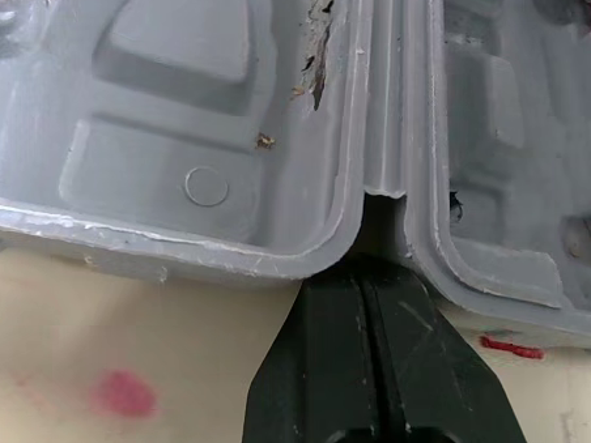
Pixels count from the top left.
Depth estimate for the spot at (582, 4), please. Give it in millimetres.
around 144 millimetres

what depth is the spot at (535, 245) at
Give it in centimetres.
around 11.7 centimetres

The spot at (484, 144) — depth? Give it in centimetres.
around 11.5 centimetres

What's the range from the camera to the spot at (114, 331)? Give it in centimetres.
around 9.0 centimetres

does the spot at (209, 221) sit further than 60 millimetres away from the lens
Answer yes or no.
yes

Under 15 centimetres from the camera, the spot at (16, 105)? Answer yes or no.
yes

